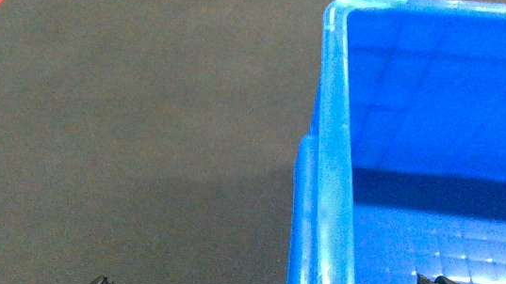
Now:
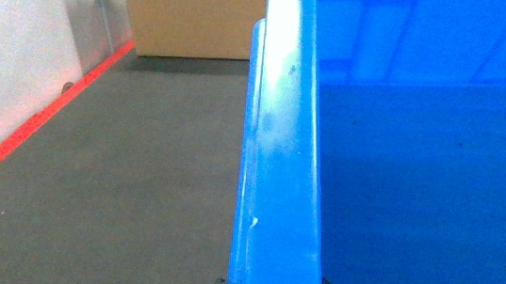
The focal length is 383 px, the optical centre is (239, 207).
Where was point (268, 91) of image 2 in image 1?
moved
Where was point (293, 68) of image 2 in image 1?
moved
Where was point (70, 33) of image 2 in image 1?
out of view
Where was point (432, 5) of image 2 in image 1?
out of view
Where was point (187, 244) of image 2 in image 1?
[192, 192]
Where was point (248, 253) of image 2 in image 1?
moved
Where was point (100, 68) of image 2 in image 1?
out of view
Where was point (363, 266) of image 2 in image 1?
out of view
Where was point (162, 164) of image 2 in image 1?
[156, 71]
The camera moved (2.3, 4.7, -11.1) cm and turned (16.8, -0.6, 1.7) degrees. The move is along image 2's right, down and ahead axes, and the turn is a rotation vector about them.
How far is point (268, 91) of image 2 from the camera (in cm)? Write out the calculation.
Match in image 1: it moved, so can't triangulate
Estimated depth: about 10.0 cm
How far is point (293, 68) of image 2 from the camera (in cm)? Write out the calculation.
Match in image 1: it moved, so can't triangulate
Estimated depth: about 10.4 cm
